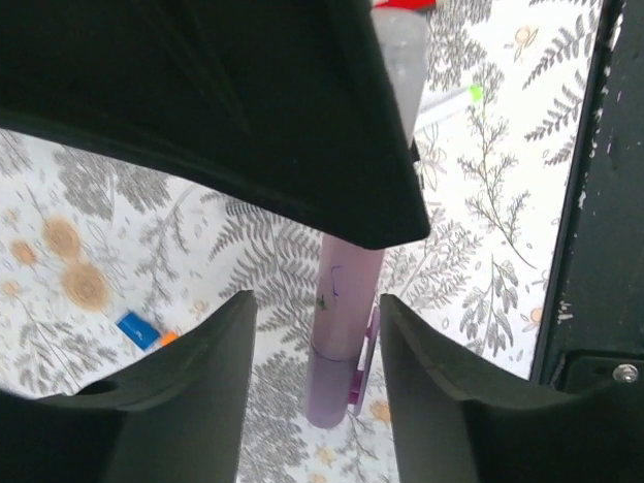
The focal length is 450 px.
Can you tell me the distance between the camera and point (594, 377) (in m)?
0.293

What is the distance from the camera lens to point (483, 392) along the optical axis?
0.068 m

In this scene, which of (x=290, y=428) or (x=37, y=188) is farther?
(x=290, y=428)

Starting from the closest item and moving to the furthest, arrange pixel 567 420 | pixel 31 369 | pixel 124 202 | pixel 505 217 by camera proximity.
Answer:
pixel 567 420, pixel 505 217, pixel 124 202, pixel 31 369

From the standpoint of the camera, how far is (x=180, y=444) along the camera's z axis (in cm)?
6.8

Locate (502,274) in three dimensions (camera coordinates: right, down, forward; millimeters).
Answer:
(118, 21, 289)

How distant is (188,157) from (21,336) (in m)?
0.393

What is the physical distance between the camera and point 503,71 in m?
0.251

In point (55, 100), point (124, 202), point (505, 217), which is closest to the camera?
point (55, 100)

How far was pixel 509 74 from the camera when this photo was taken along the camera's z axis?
0.251 metres

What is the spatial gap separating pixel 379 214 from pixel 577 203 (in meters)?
0.241

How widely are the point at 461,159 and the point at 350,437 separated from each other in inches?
9.06

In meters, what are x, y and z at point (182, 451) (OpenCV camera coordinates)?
(-0.022, 0.033, 0.070)

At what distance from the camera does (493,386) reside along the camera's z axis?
7.3 cm

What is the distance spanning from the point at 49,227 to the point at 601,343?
40.1 cm

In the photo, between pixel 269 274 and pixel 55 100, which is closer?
pixel 55 100

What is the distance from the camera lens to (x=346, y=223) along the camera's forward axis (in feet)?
0.253

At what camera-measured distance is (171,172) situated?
72 millimetres

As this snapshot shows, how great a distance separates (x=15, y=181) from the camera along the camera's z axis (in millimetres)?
323

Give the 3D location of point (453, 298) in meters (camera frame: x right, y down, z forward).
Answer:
(0.089, 0.039, 0.299)

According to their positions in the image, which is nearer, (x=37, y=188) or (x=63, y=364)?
(x=37, y=188)

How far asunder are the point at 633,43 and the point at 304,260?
227mm

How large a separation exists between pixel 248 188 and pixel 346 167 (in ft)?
0.054
